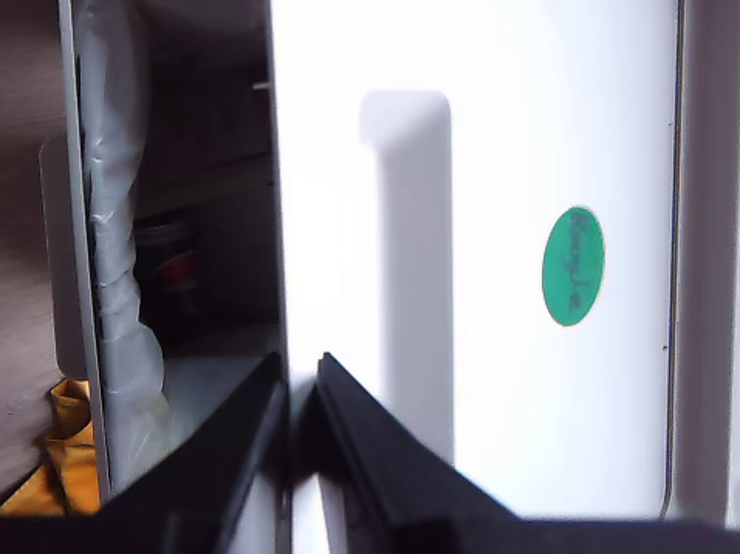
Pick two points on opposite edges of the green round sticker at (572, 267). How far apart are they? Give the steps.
Real size ≈ 3.6 cm
Edge pixels: (564, 326), (581, 208)
Apparent size = √((581 − 564)² + (326 − 208)²) = 119 px
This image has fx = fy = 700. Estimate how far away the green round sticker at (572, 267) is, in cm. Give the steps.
Depth = focal length × real size ÷ apparent size = 700 × 3.6 ÷ 119 = 21.2 cm
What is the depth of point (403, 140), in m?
0.16
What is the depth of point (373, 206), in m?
0.16
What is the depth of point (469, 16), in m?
0.17
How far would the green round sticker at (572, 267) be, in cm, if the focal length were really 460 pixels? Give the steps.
Depth = focal length × real size ÷ apparent size = 460 × 3.6 ÷ 119 = 13.9 cm
